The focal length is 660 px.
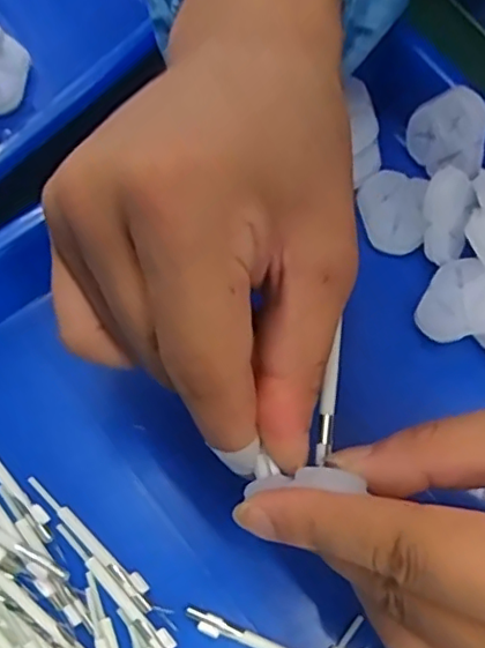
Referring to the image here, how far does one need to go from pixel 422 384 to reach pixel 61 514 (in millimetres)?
159

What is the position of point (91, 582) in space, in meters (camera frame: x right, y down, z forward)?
(-0.057, 0.099, 0.234)

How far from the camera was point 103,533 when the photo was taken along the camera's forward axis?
24.4 cm

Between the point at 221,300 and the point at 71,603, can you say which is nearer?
the point at 221,300

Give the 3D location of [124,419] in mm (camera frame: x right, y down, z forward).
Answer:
(-49, 41, 269)

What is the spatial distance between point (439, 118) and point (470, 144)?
17 mm

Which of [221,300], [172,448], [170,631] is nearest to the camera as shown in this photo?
[221,300]

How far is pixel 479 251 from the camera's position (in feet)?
0.908

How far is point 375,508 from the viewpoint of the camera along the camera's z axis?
15.9 cm

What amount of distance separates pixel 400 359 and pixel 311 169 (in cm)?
12.2

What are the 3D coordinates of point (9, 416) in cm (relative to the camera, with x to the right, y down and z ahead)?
(-9.6, 4.0, 26.8)

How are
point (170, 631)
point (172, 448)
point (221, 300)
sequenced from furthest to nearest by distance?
point (172, 448) > point (170, 631) > point (221, 300)

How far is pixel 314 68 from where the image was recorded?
21.3 cm

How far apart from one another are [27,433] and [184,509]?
0.072 meters

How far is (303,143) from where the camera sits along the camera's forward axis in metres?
0.188

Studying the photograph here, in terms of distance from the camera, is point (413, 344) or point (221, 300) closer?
point (221, 300)

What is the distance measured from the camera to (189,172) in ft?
0.529

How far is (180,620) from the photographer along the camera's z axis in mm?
230

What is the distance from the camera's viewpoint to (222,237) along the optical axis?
0.166 metres

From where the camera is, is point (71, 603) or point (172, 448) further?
point (172, 448)

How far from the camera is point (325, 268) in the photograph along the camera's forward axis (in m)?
0.195

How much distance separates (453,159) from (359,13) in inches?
2.85
